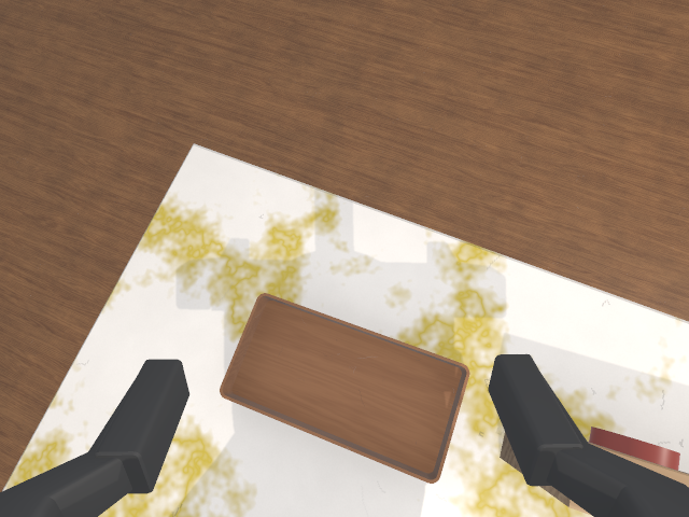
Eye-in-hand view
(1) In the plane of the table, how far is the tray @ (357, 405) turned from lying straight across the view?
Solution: 20 deg
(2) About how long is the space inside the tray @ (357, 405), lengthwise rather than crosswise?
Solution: 11 cm
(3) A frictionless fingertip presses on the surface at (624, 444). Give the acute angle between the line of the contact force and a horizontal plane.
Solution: 53 deg
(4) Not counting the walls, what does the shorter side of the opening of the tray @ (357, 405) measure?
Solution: 5 cm
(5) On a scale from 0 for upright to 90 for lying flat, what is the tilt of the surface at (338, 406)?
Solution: 90 deg
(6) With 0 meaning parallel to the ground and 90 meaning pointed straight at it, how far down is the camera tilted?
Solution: 74 deg
